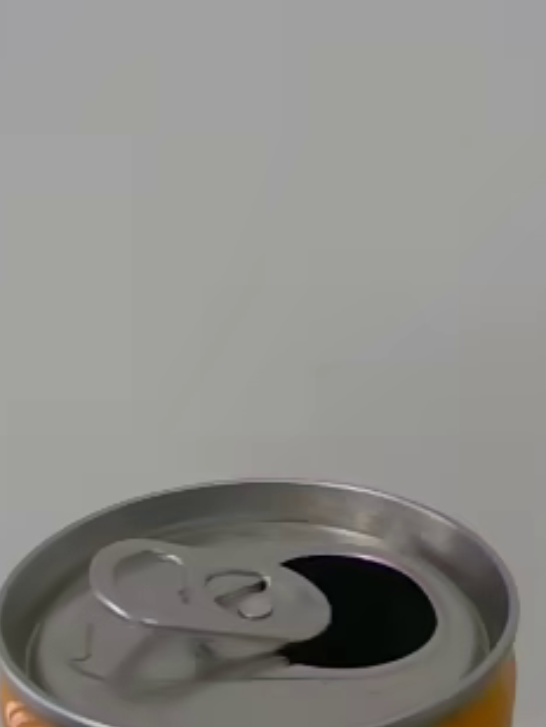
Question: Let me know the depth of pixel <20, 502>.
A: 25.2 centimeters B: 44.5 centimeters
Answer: B: 44.5 centimeters

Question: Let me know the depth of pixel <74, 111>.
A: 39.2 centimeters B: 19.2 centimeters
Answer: A: 39.2 centimeters

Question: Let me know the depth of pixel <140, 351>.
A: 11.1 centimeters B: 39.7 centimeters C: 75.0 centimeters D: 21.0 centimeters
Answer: B: 39.7 centimeters

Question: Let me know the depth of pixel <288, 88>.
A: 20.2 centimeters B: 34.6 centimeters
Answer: B: 34.6 centimeters

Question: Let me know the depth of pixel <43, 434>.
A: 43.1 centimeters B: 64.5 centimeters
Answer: A: 43.1 centimeters

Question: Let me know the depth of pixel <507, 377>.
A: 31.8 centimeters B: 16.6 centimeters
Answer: A: 31.8 centimeters

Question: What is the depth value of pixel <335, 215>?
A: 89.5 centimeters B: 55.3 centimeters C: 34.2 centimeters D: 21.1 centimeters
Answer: C: 34.2 centimeters

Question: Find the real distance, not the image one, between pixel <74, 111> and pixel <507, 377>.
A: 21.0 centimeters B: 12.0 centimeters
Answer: A: 21.0 centimeters

